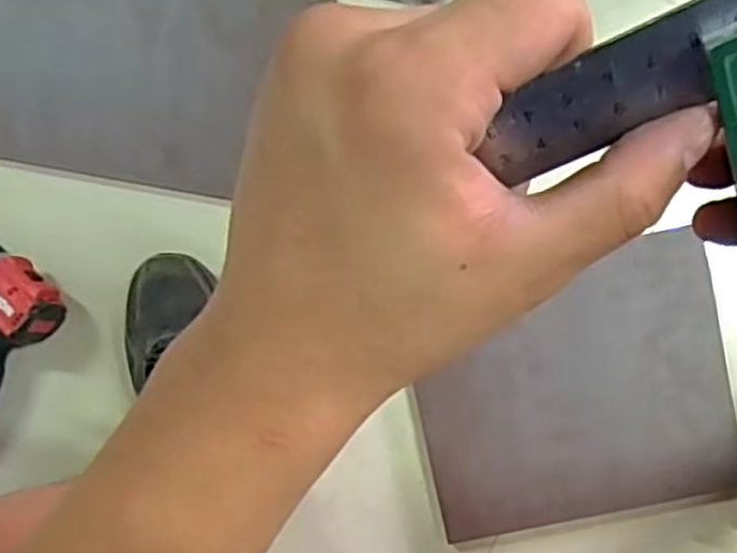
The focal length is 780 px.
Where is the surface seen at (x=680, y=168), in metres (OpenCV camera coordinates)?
(0.075, -0.024, 0.192)

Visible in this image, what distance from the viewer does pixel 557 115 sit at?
0.658ft

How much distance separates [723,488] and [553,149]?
2.154ft

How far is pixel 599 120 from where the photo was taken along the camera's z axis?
19.9 cm

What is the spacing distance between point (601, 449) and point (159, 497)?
0.634m

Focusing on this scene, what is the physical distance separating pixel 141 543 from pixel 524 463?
61.7 cm

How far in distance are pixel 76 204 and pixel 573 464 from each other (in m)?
0.557

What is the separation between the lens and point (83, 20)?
0.797 metres

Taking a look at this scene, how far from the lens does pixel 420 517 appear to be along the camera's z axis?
76.7cm

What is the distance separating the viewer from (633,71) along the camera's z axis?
19.2 cm

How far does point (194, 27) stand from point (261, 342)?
2.178 ft

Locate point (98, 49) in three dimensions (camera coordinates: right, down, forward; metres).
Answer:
(-0.249, -0.200, 0.796)

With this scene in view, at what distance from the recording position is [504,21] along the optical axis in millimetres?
174

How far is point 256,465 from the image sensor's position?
7.73 inches

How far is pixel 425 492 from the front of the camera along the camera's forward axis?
76.7cm

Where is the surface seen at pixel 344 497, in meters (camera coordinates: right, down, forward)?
(-0.023, 0.230, 0.776)

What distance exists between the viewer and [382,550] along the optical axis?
77.6cm
